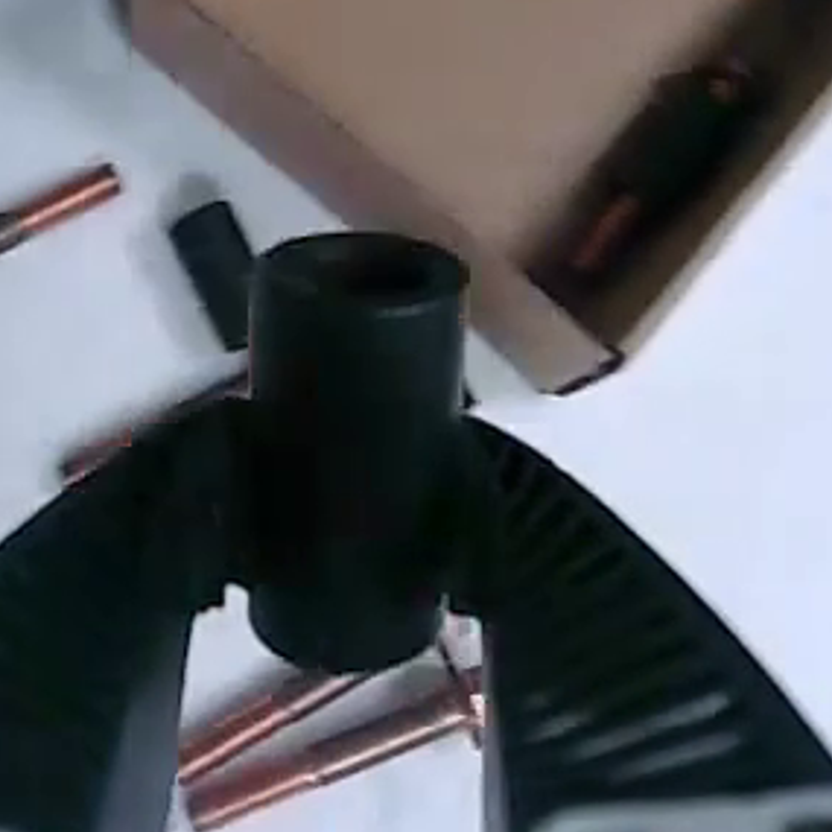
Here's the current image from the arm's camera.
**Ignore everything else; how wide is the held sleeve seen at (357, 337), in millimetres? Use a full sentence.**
The true width of the held sleeve seen at (357, 337) is 22 mm.

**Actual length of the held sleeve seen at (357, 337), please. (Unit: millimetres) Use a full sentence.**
The actual length of the held sleeve seen at (357, 337) is close to 45 mm.

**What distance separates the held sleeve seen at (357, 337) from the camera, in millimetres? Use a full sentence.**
The estimated depth of the held sleeve seen at (357, 337) from the camera is 119 mm.

